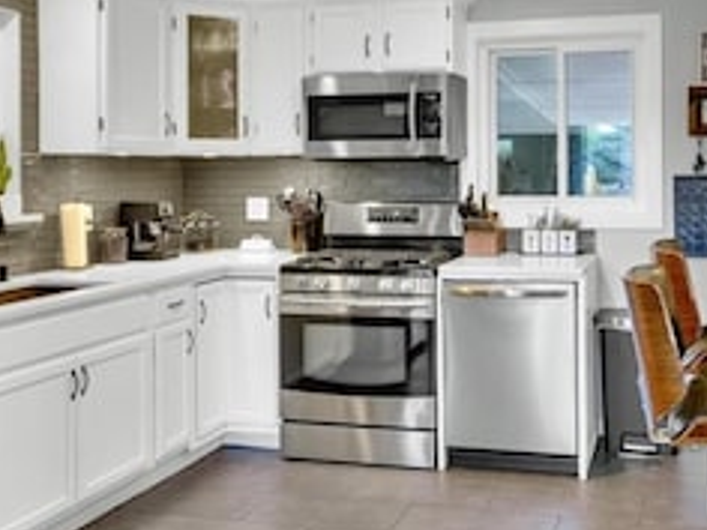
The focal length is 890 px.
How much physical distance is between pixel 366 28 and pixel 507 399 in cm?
192

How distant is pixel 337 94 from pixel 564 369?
1.73 m

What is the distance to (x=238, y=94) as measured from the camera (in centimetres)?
469

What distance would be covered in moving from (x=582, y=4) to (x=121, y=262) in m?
2.60

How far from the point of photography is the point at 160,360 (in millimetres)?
3958

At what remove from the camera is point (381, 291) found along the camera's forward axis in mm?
4097

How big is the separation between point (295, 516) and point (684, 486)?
1564mm

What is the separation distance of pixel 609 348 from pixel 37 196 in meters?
2.72

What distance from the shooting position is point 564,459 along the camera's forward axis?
3921 mm

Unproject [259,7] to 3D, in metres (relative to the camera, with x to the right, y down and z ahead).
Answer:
(-0.48, -1.35, 4.60)

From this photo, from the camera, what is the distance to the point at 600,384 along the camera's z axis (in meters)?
4.26

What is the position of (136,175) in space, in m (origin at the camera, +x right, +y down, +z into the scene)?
(-1.09, -0.49, 4.76)

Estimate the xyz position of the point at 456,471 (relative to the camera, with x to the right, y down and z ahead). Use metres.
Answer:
(0.48, 0.88, 4.06)

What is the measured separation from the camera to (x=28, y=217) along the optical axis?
13.2ft

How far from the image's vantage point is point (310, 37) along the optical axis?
451cm

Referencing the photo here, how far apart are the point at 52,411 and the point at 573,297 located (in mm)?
2048

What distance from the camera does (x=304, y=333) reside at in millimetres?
4279

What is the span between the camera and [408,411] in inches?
162
